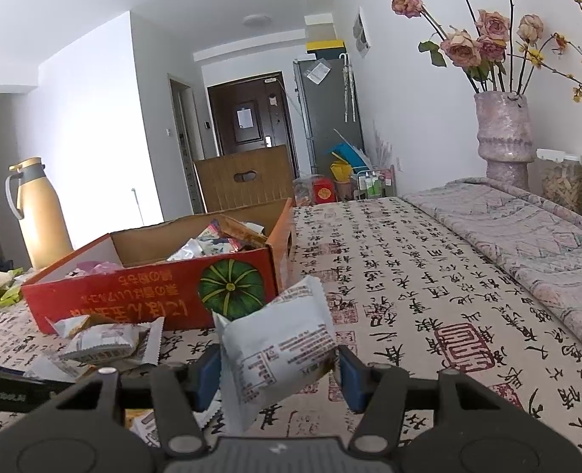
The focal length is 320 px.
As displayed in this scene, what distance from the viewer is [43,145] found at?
8.478 feet

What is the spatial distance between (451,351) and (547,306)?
11.3 centimetres

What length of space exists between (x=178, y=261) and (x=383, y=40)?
6.252 ft

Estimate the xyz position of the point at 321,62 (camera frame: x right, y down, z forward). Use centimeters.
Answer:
(30.9, -171.9, 276.7)

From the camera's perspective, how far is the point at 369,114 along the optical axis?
2452 millimetres

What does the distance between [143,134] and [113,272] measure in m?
2.80

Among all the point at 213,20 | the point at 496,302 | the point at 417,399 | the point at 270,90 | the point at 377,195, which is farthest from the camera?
the point at 270,90

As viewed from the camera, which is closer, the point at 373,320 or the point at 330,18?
the point at 373,320

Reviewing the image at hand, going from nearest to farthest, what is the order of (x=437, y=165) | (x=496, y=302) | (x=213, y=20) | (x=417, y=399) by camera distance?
(x=417, y=399), (x=496, y=302), (x=437, y=165), (x=213, y=20)

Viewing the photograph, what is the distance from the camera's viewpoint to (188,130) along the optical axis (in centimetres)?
390.8

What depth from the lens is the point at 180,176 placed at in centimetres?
336.2

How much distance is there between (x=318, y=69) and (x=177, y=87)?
72.96 inches

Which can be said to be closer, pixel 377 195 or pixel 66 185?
pixel 377 195

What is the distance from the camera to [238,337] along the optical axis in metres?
0.12

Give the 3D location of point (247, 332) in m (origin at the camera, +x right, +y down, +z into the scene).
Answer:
(-0.017, 0.038, 0.121)

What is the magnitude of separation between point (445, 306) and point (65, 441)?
0.890 ft

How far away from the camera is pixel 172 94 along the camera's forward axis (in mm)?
3259

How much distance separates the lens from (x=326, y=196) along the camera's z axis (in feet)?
6.56

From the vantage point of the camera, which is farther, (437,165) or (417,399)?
(437,165)

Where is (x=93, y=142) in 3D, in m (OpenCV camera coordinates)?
(-1.914, -0.997, 2.589)

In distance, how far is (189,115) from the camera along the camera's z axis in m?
3.89

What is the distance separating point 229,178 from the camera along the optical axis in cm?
127.5

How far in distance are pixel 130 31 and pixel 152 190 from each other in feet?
5.47
